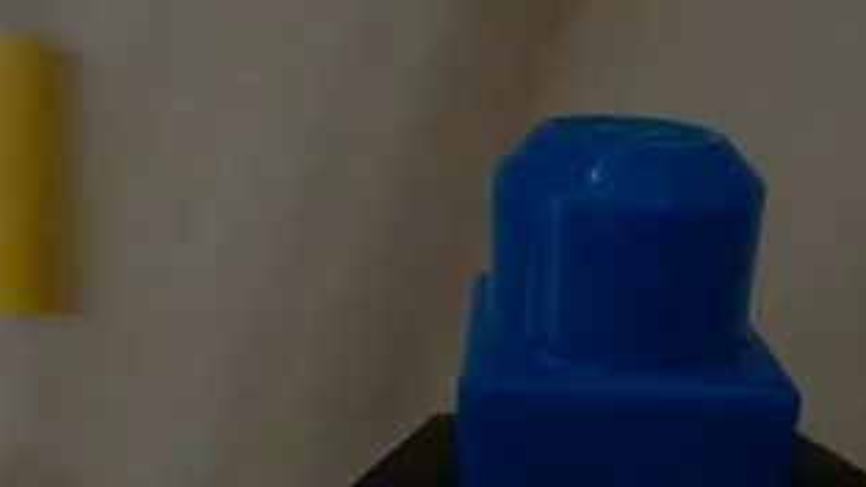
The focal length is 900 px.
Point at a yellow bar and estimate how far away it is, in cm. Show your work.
Pixel: (12, 172)
Endpoints: (13, 31), (19, 313)
Size in the image = sqrt((19 - 13)^2 + (313 - 31)^2) = 282 px
Real size ≈ 7.6 cm
Depth = focal length * real size / size in the image = 900 * 7.6 / 282 = 24.3 cm
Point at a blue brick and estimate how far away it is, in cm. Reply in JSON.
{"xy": [626, 452], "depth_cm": 8.2}
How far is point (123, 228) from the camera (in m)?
0.248
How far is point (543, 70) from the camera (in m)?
0.221
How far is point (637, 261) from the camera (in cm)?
8.0
